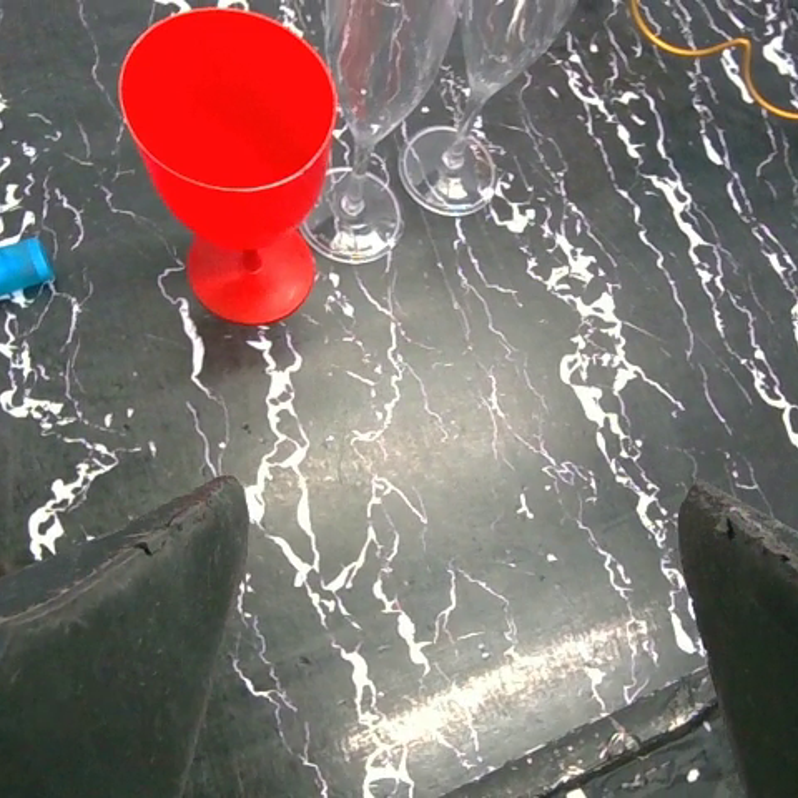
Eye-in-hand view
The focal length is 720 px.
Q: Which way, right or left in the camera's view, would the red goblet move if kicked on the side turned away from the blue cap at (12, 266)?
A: left
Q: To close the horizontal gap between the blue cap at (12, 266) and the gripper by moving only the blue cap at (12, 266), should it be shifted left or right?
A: right
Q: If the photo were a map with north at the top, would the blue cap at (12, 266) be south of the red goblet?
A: yes
